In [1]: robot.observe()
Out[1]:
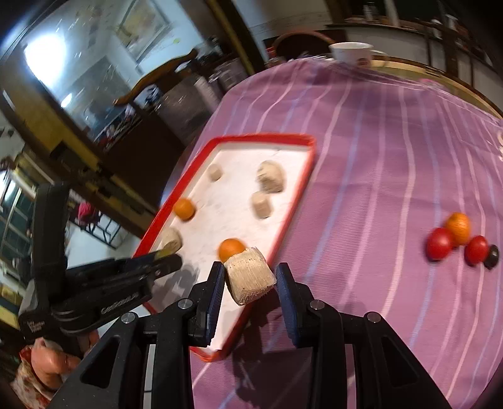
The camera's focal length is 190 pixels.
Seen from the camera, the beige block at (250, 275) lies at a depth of 11cm.
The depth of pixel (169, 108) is 59cm.
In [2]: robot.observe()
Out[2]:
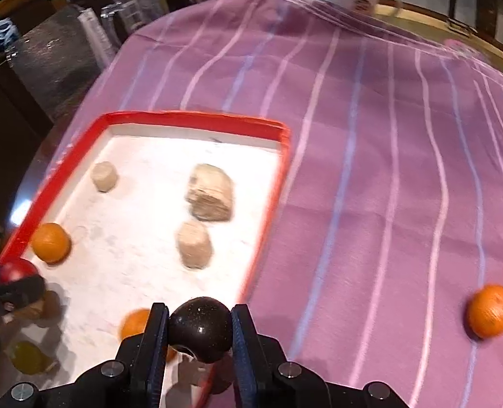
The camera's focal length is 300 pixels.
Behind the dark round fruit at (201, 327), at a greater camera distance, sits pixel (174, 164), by 16cm.
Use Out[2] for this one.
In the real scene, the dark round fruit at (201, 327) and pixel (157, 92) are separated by 28cm, point to point.
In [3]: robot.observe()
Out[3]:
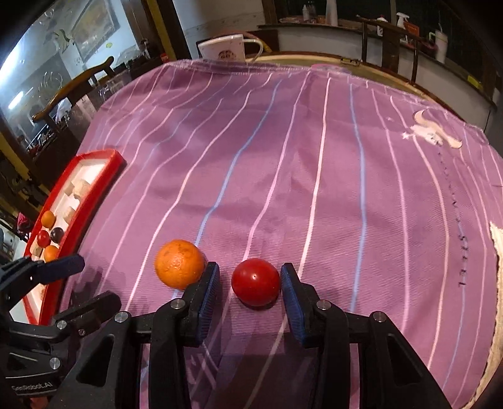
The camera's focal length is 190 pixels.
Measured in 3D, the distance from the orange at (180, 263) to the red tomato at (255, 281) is 5cm.
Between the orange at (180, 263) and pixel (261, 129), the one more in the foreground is the orange at (180, 263).
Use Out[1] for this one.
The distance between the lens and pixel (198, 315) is 7cm.
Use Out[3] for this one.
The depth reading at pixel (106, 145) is 28cm.
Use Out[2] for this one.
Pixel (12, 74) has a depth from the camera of 45cm.
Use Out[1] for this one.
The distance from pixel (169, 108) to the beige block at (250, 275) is 71cm.
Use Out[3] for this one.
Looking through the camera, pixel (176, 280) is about 12cm away.
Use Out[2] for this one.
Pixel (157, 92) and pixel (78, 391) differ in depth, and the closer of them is pixel (78, 391).
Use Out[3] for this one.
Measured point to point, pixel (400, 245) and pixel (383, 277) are 3cm apart.
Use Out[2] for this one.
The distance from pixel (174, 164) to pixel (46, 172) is 17cm.
